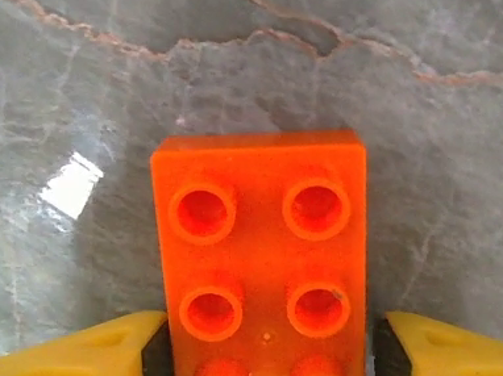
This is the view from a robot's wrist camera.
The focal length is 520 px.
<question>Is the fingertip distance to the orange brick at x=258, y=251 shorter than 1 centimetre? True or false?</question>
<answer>false</answer>
